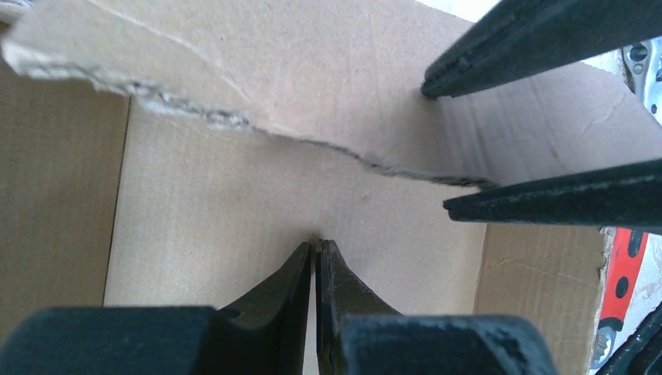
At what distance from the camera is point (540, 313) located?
15.2cm

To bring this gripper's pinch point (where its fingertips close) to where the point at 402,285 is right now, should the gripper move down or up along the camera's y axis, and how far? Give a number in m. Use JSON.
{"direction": "down", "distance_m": 0.024}

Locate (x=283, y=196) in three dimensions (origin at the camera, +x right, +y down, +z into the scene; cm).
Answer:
(-2.3, 0.3, 14.5)

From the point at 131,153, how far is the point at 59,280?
0.050m

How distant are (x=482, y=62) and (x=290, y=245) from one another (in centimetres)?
10.7

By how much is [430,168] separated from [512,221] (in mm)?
21

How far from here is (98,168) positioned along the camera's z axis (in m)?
0.117

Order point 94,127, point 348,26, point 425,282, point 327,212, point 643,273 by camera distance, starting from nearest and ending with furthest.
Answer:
point 348,26 < point 94,127 < point 327,212 < point 425,282 < point 643,273

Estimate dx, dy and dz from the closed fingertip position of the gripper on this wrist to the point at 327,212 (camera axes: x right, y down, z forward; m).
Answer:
(0.004, -0.014, 0.006)

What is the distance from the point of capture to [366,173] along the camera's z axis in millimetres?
159

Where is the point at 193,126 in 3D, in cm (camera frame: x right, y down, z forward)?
(-5.6, -2.5, 13.1)

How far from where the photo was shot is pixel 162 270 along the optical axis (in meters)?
0.131

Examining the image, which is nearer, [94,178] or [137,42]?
[137,42]

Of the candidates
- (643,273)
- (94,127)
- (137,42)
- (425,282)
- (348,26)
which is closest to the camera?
(137,42)

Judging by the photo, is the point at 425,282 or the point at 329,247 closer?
the point at 329,247

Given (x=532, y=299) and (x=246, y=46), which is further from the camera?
(x=532, y=299)

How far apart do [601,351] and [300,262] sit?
22.6cm

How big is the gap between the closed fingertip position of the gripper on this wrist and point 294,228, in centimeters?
1.3

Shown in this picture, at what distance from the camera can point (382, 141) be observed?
0.075 metres

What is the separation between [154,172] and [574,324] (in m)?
0.181

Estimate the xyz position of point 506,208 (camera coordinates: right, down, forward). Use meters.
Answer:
(0.032, 0.003, 0.063)

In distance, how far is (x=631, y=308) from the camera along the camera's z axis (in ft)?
0.780

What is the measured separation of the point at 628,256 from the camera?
0.210 m

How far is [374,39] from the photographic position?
8.9cm

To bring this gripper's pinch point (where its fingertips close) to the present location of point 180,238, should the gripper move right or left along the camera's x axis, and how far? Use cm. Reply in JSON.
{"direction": "left", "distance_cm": 5.3}

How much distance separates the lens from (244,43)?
2.82 inches
